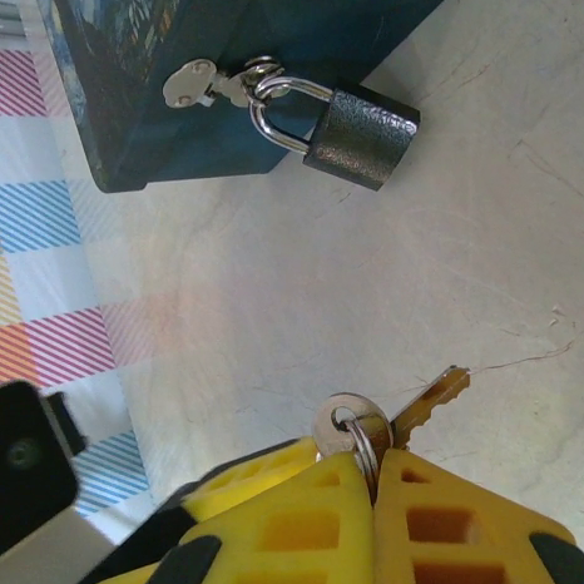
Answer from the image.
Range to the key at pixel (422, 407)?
10.4 centimetres

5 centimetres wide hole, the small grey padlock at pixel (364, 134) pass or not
yes

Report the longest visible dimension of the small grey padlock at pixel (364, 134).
4.9 centimetres

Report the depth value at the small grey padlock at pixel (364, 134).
15.2 centimetres

